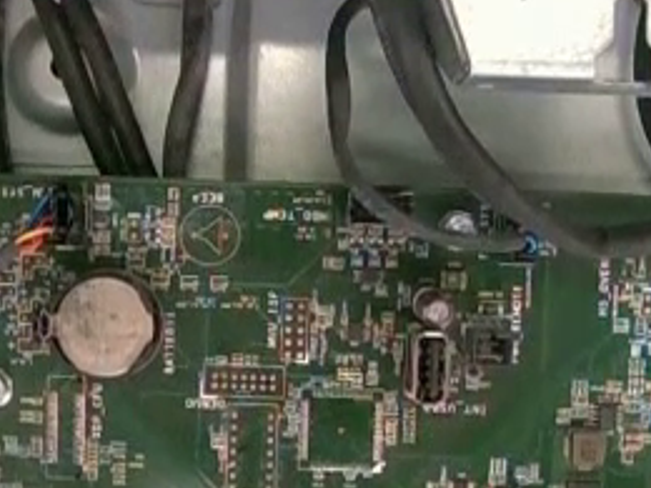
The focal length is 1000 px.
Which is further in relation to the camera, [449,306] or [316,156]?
[316,156]

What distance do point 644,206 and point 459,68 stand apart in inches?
3.68

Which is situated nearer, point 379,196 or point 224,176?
point 379,196

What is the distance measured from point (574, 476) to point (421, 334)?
0.047 meters

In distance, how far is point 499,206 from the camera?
0.536 ft

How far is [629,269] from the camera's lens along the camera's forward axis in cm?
20.5

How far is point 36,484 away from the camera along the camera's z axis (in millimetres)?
203

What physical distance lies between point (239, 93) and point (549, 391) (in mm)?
92

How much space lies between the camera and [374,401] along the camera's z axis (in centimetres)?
20.4

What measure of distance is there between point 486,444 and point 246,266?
0.062 metres

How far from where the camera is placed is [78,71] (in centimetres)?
21.1

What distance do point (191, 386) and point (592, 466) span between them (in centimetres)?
8.4

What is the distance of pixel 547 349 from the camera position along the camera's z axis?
205 mm

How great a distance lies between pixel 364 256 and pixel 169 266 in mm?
40

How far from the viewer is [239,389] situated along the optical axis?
204mm

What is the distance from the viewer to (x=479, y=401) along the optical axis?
8.07 inches

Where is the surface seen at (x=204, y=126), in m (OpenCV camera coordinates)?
(-0.027, -0.026, 0.219)

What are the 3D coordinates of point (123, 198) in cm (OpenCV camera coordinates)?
(-4.1, -0.9, 20.4)

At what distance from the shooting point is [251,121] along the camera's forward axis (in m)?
0.218

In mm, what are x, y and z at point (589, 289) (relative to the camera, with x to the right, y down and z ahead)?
(54, 9, 205)
